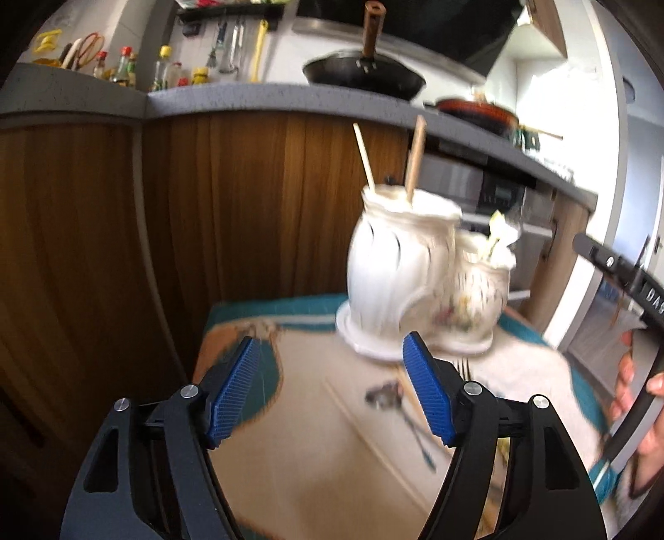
depth to the spoon near (384, 394) - 0.202m
the point at (192, 226) range from camera - 0.381m
camera-nearest of the point at (316, 391) and the point at (194, 250) - The point at (316, 391)
camera range to the point at (424, 377) - 0.087m
the point at (435, 418) depth value - 0.072m
depth of the point at (446, 260) - 0.184m
camera-to-point at (320, 214) distance - 0.429m
